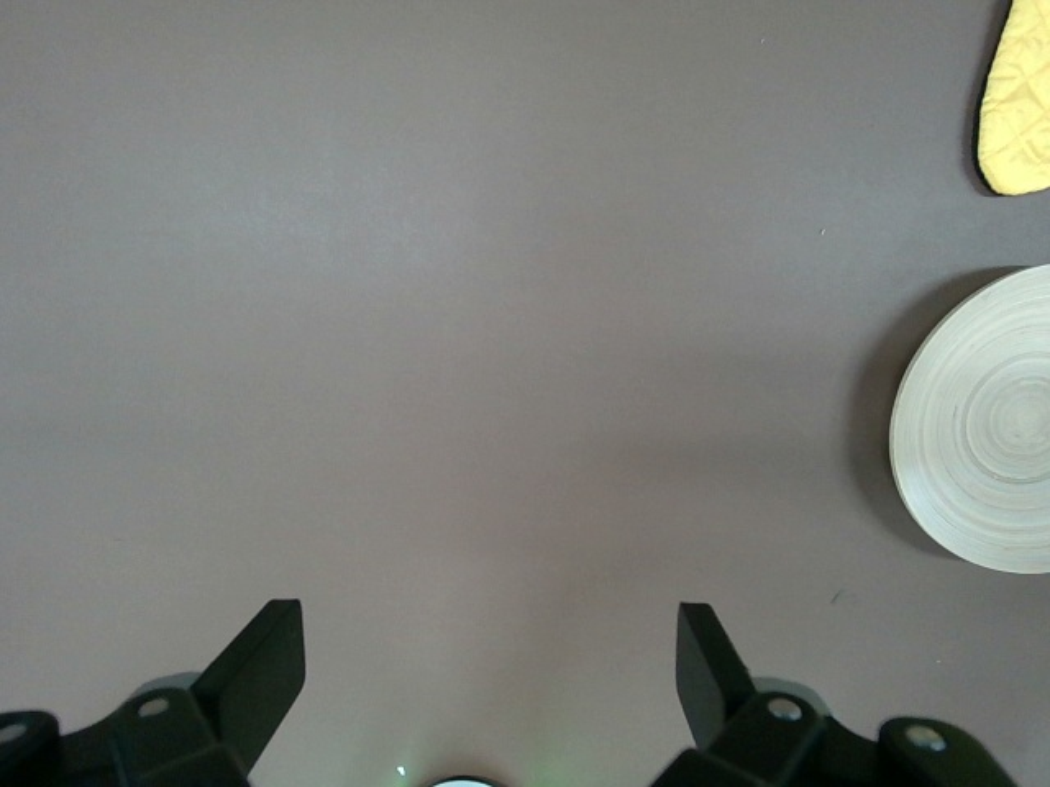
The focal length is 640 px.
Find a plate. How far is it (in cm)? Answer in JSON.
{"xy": [972, 410], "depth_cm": 61.3}
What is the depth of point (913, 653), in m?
0.68
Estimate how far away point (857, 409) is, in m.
0.63
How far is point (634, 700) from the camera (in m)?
0.70
